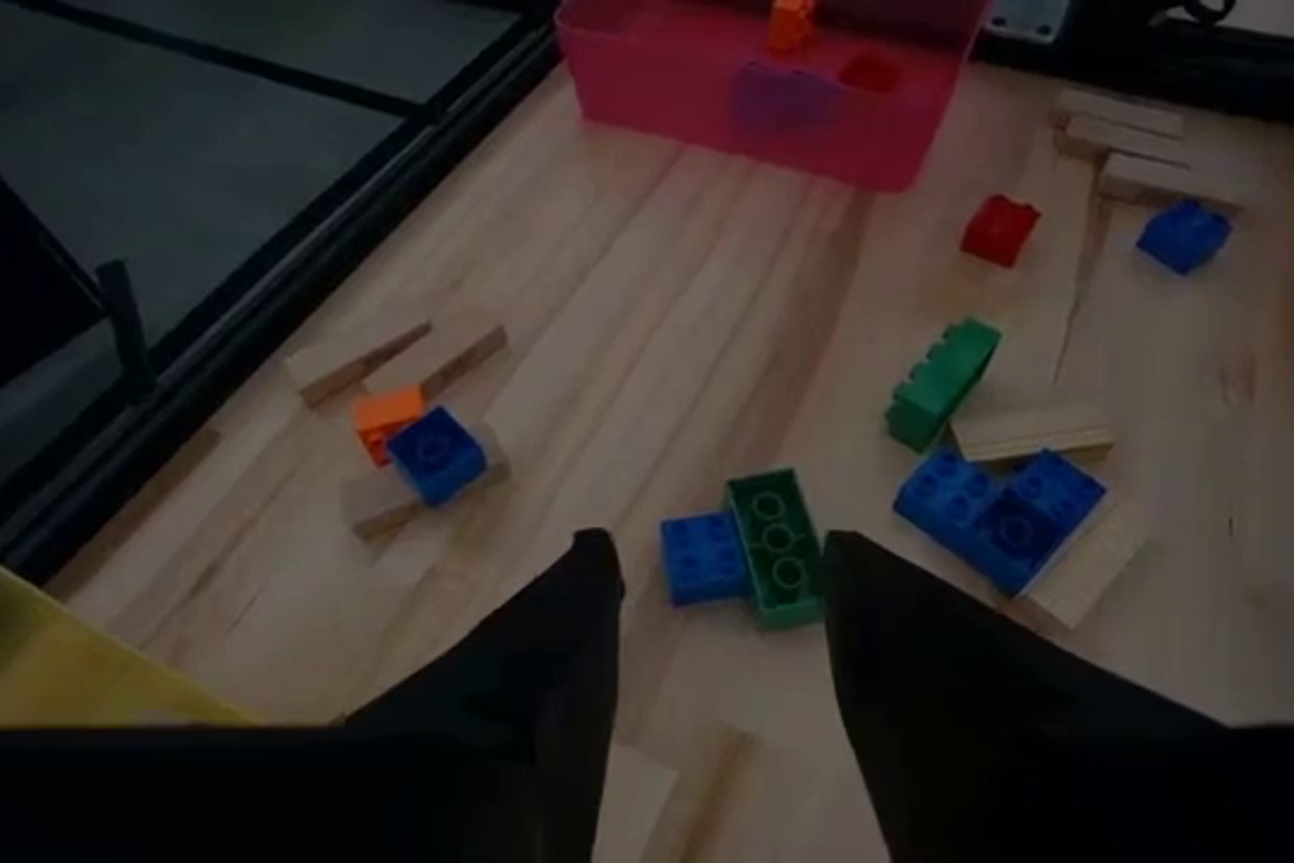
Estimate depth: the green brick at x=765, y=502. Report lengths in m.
around 0.338 metres
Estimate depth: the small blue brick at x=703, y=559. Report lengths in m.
around 0.325 metres
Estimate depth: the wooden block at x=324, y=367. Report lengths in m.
around 0.401 metres
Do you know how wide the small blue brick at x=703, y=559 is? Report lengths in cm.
around 3.3 centimetres
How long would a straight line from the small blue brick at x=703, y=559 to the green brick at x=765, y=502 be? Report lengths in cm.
around 3.8 centimetres
